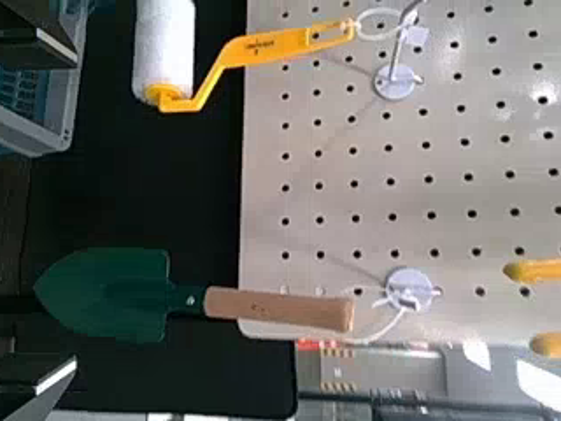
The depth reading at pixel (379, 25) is 34.2 cm.
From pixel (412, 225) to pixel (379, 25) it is 18.3 cm.
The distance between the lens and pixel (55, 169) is 40.3 cm.
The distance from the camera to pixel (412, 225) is 29.7 cm.
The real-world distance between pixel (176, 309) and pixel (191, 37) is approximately 19.6 cm.
